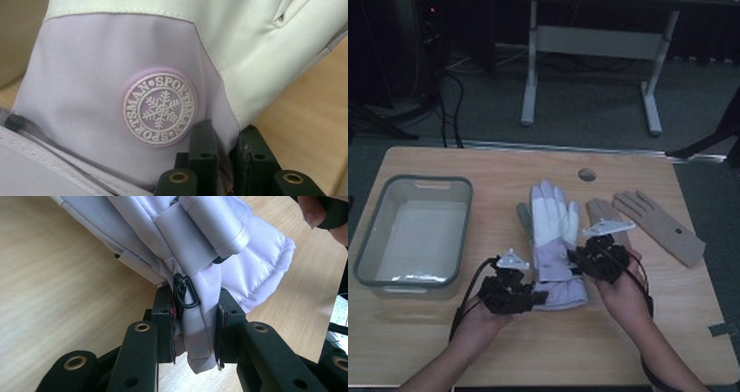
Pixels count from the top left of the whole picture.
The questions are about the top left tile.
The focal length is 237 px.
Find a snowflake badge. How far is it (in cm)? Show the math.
Pixel: (159, 114)
Edges: (123, 108), (195, 108)
Size in pixels = 195 - 123 = 72 px
Actual size ≈ 2.6 cm
Depth = focal length × actual size / size in pixels = 237 × 2.6 / 72 = 8.6 cm
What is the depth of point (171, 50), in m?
0.081
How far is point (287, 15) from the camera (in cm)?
8.7
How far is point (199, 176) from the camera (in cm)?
7.7
